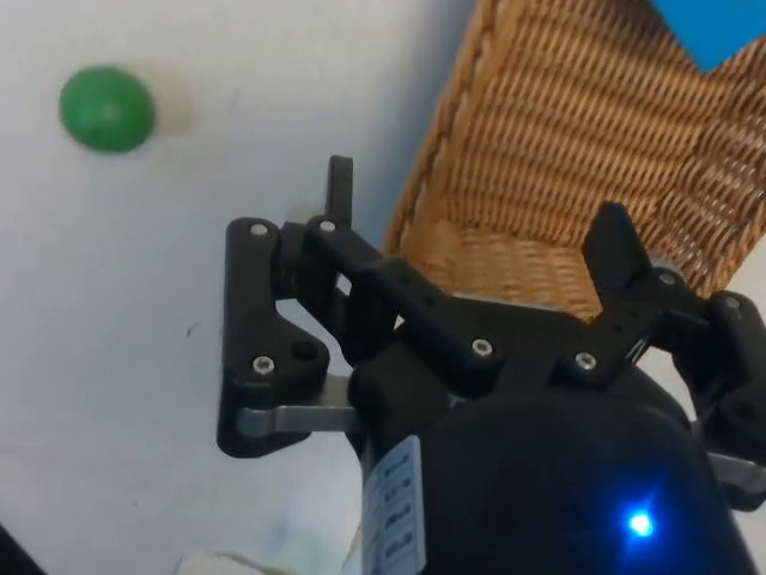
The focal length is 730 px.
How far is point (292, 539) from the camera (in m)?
0.66
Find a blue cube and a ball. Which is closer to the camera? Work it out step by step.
Blue cube: pixel (717, 30), depth ≈ 30.3 cm
Ball: pixel (108, 108), depth ≈ 34.6 cm
Comparison: 30.3 < 34.6
Answer: blue cube
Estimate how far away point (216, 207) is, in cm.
43.1
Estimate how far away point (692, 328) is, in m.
0.17
